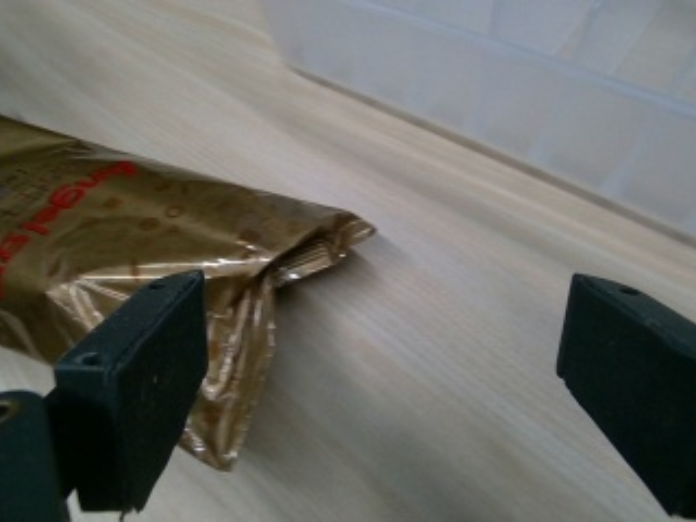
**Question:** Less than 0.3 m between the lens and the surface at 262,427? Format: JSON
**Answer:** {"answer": true}

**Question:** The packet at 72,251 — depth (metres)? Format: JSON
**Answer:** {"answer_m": 0.14}

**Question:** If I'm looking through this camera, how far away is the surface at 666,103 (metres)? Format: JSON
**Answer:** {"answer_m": 0.11}

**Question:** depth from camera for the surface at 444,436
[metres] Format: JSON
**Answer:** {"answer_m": 0.13}

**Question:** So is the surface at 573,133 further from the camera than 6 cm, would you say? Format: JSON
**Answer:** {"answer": true}

